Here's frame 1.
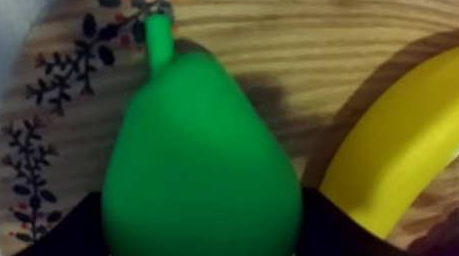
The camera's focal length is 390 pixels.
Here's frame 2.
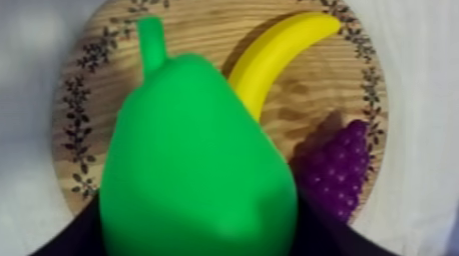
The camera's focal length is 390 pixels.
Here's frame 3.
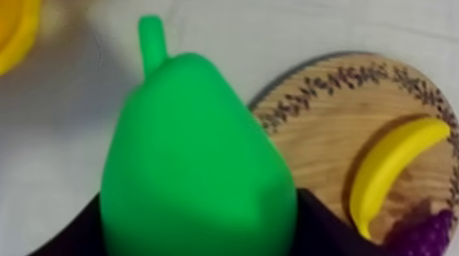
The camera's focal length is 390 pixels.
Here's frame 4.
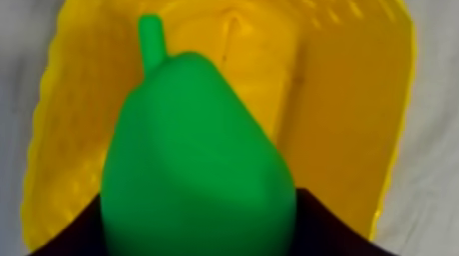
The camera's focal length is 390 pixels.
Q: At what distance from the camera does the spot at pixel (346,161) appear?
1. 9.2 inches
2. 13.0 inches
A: 1
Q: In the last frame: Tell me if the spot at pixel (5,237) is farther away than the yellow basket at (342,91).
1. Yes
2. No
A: 1
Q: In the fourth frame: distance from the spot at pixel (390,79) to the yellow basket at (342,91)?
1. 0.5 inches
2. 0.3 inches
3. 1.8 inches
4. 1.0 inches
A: 3
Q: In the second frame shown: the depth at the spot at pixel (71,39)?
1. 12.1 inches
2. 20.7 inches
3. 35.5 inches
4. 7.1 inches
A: 1
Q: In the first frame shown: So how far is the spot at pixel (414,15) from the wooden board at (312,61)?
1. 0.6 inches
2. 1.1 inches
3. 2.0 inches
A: 3
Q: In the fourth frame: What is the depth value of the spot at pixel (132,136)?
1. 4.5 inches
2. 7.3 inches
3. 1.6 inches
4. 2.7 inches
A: 1
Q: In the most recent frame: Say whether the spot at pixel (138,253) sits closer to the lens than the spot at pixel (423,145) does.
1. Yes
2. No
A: 1
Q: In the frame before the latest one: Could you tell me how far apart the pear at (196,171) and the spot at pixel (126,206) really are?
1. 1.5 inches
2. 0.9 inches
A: 2
